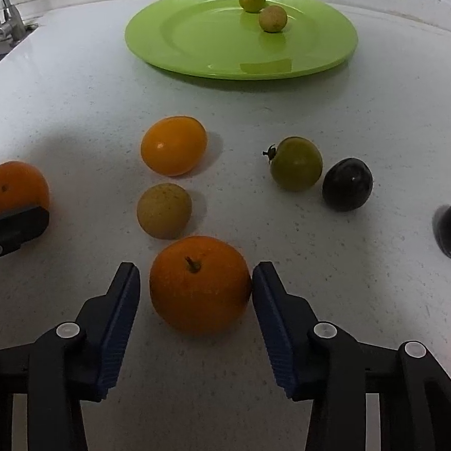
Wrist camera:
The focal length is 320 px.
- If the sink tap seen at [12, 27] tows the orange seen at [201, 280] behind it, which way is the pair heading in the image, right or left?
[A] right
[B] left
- [B] left
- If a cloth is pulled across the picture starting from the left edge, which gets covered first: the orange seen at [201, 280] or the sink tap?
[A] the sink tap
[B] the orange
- [A] the sink tap
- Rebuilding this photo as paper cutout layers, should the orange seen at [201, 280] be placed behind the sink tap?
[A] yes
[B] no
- [B] no
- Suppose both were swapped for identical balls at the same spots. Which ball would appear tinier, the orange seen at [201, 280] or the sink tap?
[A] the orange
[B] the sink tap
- [B] the sink tap
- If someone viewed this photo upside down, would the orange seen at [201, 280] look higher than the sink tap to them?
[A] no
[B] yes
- [B] yes
